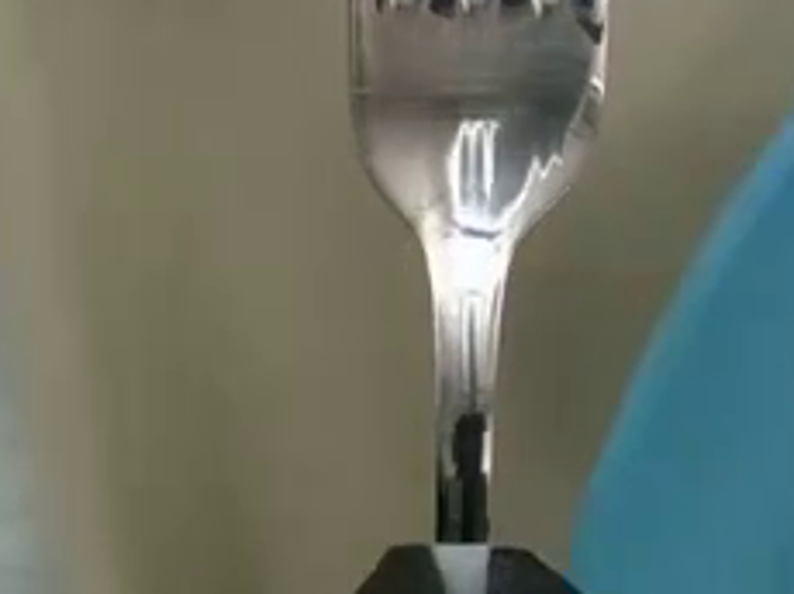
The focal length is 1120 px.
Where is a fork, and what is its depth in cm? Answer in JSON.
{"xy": [474, 74], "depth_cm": 11.2}
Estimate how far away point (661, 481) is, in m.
0.158
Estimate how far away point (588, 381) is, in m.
0.164
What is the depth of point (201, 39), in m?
0.157
